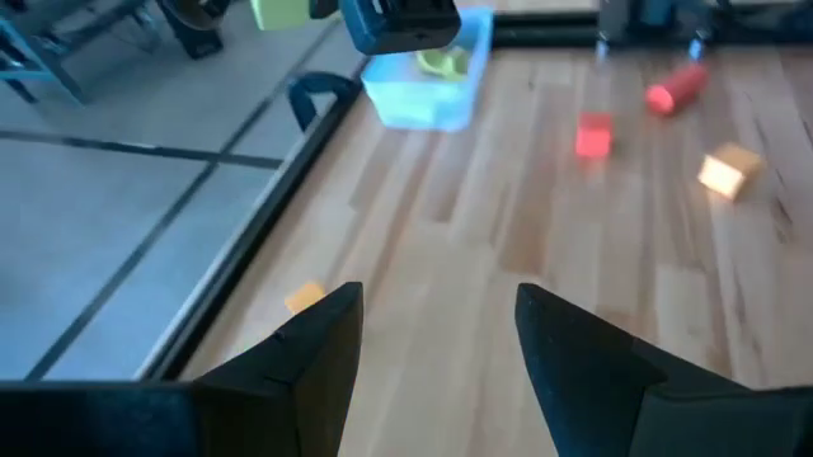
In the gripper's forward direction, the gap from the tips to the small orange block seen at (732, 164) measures 253 mm.
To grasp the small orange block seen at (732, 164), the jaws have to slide right.
